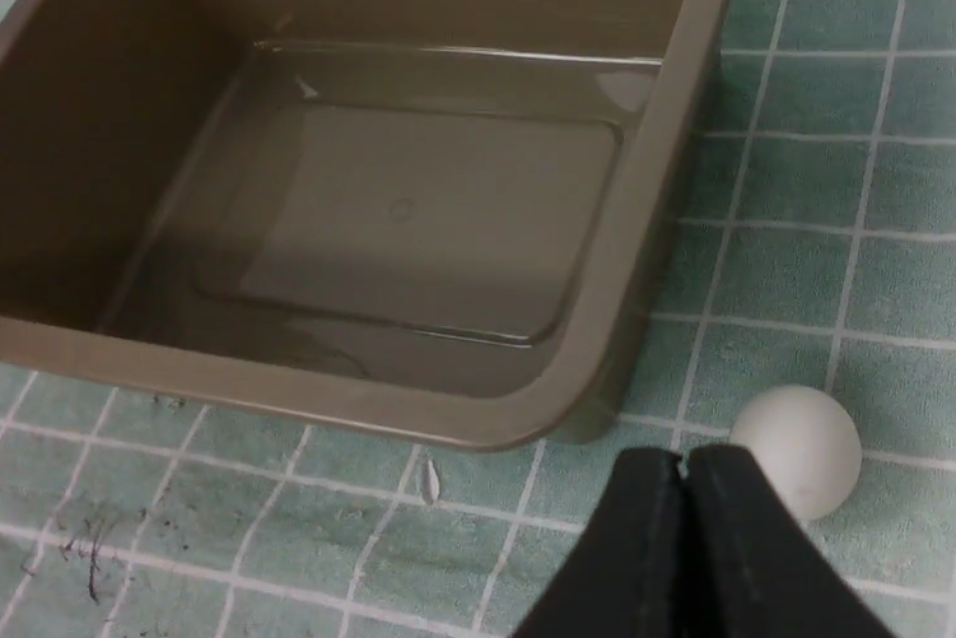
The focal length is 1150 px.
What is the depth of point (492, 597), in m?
0.383
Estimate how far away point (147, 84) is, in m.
0.519
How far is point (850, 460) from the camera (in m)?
0.347
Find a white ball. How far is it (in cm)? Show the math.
Pixel: (797, 428)
Opposite edges: (761, 394), (847, 496)
Apparent span = √((847 - 761)² + (496 - 394)²) = 133 px
Actual span ≈ 3.9 cm
Depth = focal length · actual span / apparent span = 1150 · 3.9 / 133 = 33.7 cm
